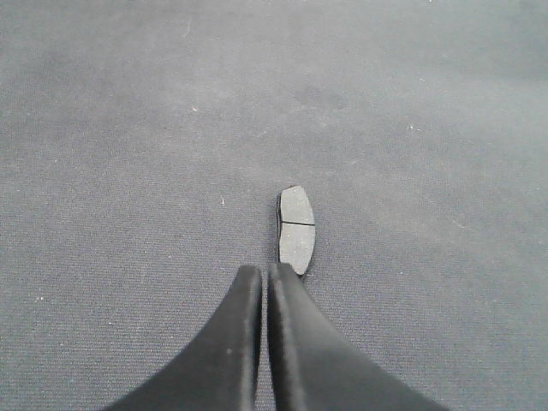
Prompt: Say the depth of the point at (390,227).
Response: The z-distance from the camera to the point at (390,227) is 43.5 cm.

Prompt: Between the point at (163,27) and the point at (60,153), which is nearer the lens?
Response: The point at (60,153) and the point at (163,27) differ in depth, and the closer of them is the point at (60,153).

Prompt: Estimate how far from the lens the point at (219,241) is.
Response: The distance between the lens and the point at (219,241) is 39.1 cm.

